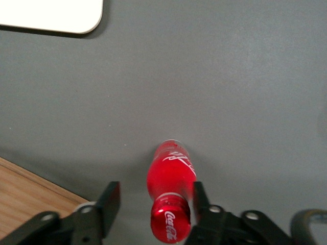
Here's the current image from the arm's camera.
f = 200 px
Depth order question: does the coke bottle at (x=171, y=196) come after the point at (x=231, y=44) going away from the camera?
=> No
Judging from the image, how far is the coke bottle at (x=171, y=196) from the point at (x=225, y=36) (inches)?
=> The segment joining the coke bottle at (x=171, y=196) and the point at (x=225, y=36) has a length of 10.0 inches.
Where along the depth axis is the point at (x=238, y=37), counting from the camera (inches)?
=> The distance from the camera to the point at (x=238, y=37) is 11.6 inches.
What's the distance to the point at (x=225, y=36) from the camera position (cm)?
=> Looking through the camera, the point at (x=225, y=36) is about 29.6 centimetres away.
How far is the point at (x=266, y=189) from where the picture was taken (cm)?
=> The point at (x=266, y=189) lies at roughly 31.6 centimetres from the camera.
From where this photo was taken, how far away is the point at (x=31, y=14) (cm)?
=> From the lens, the point at (x=31, y=14) is about 29.2 centimetres away.
